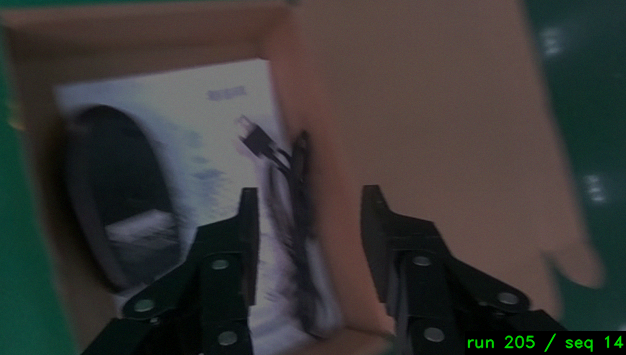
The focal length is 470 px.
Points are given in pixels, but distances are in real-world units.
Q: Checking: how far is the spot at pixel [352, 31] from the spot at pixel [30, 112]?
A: The spot at pixel [30, 112] lies at a distance from the spot at pixel [352, 31] of about 26.6cm.
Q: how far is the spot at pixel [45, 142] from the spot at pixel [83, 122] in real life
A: The distance separating the spot at pixel [83, 122] and the spot at pixel [45, 142] is roughly 2.6cm.
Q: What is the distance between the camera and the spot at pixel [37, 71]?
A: The spot at pixel [37, 71] sits 27.9cm from the camera.
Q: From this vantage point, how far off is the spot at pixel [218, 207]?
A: The camera is separated from the spot at pixel [218, 207] by 32.2cm.
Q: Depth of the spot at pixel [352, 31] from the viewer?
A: Looking through the camera, the spot at pixel [352, 31] is about 42.1cm away.
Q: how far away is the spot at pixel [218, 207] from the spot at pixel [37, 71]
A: Going straight from the spot at pixel [37, 71] to the spot at pixel [218, 207] covers 14.1cm.
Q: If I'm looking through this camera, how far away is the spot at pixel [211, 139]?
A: The estimated depth of the spot at pixel [211, 139] from the camera is 32.9cm.
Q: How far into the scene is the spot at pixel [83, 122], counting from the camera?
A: The camera is separated from the spot at pixel [83, 122] by 27.5cm.
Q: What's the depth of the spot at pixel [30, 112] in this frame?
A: The distance between the lens and the spot at pixel [30, 112] is 27.2cm.
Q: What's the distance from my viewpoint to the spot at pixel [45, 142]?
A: By my estimate, the spot at pixel [45, 142] is 27.3cm from the camera.
